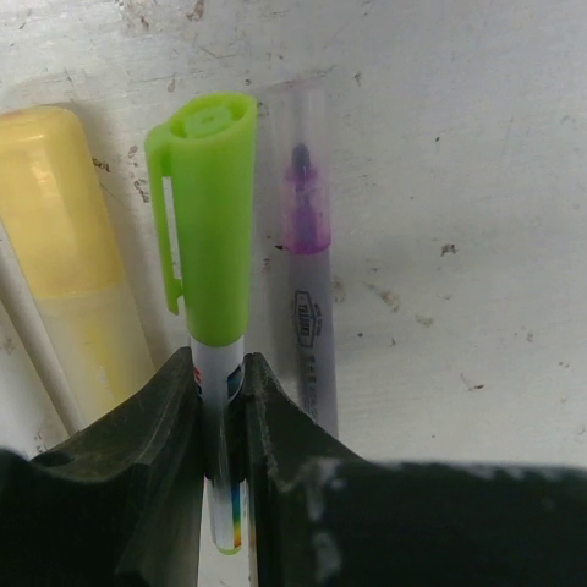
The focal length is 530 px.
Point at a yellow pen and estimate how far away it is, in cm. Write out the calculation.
Pixel: (54, 234)
Edge pixels: (25, 276), (117, 239)
Apparent span = √((117 − 25)² + (276 − 239)²) = 99 px
Real span ≈ 2.3 cm
Distance = focal length × real span / apparent span = 530 × 2.3 / 99 = 12.3 cm
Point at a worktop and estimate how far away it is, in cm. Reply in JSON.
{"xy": [558, 184], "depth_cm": 13.3}
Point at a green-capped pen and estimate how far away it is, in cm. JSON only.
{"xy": [209, 220], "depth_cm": 7.3}
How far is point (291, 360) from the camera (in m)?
0.16
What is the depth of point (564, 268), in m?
0.14
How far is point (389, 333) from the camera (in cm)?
15.4
